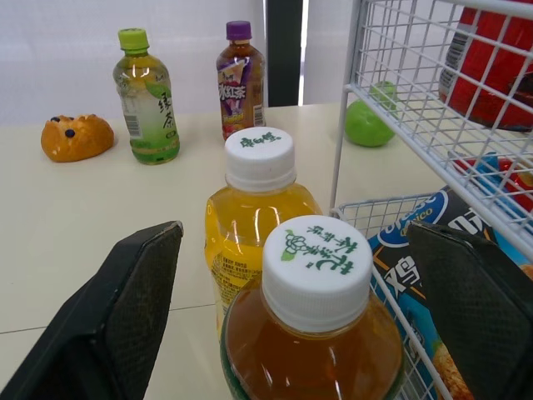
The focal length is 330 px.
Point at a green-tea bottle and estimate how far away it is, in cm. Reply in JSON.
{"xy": [141, 77], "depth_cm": 37.5}
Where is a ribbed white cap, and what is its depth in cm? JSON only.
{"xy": [317, 257], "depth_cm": 8.5}
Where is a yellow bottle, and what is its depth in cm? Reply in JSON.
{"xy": [261, 196], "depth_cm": 13.8}
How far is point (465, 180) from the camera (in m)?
0.122
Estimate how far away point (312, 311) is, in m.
0.080
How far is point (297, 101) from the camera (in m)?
0.732
